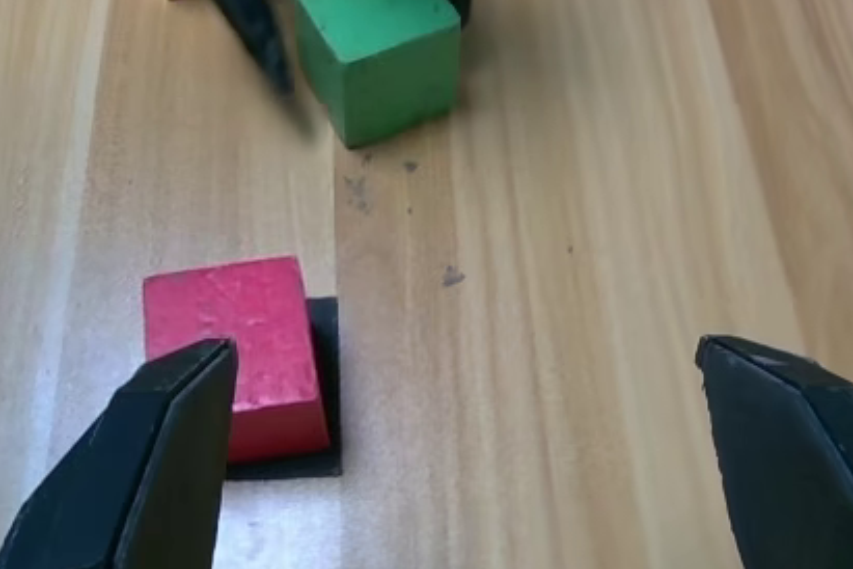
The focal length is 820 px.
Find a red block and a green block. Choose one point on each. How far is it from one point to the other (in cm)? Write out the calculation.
Red block: at (250, 304), depth ≈ 19.9 cm
Green block: at (378, 25), depth ≈ 24.0 cm
Difference across the image ≈ 8.9 cm
Depth difference = 24.0 − 19.9 = 4.1 cm
Straight-line distance = √(difference across the image² + depth difference²) = √(8.9² + 4.1²) = 9.8 cm
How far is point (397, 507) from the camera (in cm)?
21.5
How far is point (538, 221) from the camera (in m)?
0.256
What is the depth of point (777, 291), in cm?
24.6
